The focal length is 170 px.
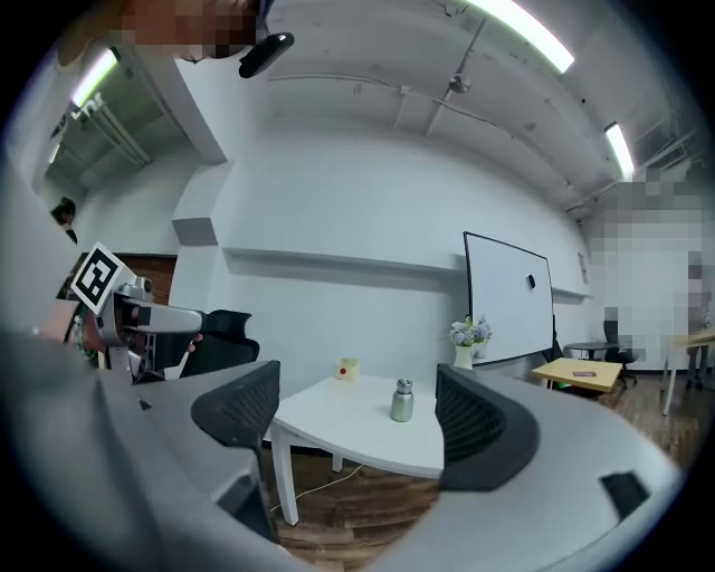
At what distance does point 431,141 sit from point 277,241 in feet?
6.587

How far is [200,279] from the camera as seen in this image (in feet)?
2.969

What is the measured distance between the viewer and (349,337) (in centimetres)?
114.8

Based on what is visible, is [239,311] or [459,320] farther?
[459,320]

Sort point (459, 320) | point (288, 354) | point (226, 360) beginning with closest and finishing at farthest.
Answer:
point (226, 360) < point (288, 354) < point (459, 320)

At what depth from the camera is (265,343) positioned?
1065mm

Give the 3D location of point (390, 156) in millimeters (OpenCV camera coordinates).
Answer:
(306, -1188, 1364)

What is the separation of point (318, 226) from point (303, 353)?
0.889 meters

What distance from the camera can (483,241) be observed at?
43.05 inches

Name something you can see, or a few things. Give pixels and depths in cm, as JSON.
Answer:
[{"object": "whiteboard", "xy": [508, 296], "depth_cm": 103.2}, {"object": "small cup", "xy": [349, 368], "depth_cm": 84.7}, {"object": "flower vase", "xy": [467, 355], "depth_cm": 66.1}]

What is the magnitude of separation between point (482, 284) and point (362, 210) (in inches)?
39.58

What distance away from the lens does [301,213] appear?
1.122 m

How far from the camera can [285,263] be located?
1194 mm

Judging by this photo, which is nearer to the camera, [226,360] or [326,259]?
[226,360]

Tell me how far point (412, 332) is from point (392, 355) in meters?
0.233

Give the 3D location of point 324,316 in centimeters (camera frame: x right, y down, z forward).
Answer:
(-23.5, 23.9, 115.7)

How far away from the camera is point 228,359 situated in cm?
69.7

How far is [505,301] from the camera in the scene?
3.345ft
